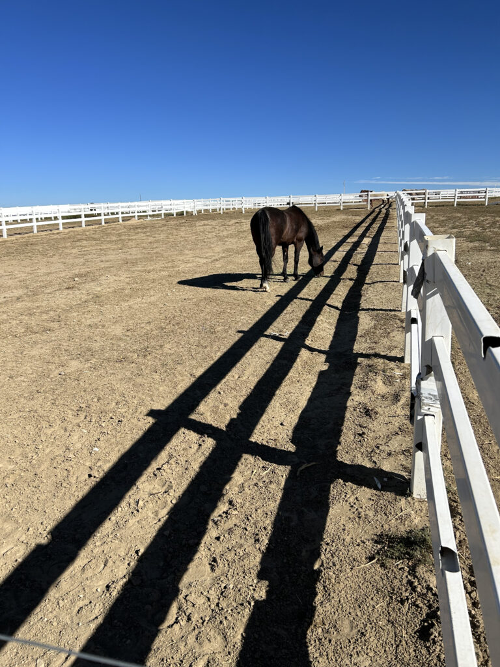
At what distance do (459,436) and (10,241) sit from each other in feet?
70.8

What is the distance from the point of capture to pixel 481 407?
390 cm

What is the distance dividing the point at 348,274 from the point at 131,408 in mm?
7308

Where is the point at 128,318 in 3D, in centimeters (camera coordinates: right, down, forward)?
(-188, -23, 704)

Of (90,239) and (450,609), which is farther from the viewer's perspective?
(90,239)

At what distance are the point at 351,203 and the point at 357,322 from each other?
131 feet

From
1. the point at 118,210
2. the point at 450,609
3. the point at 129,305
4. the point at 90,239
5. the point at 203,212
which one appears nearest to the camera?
the point at 450,609

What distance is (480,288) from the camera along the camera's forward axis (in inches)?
307

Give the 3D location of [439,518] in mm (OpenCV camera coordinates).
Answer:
(727, 710, 1747)

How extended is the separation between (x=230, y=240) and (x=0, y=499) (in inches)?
628

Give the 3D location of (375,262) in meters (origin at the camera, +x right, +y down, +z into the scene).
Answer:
(3.20, -1.81, 11.57)

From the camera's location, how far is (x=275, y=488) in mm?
2936

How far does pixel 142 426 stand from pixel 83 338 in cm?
286

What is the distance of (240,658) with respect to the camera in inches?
73.2

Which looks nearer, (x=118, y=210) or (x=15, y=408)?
(x=15, y=408)

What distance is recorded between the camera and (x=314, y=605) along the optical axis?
6.84 feet

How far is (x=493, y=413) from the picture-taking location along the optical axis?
3.53 feet

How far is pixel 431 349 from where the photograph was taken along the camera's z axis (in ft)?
7.59

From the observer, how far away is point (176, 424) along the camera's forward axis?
3.74 m

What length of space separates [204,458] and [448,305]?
213cm

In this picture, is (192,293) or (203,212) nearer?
(192,293)

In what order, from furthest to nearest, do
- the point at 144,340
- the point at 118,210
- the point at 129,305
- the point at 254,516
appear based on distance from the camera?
the point at 118,210 > the point at 129,305 > the point at 144,340 > the point at 254,516

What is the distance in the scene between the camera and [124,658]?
73.4 inches
